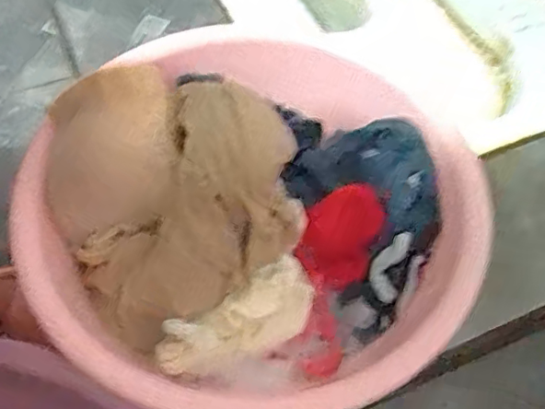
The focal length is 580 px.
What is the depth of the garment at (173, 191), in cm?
45.2
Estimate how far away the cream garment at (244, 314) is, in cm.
45.2
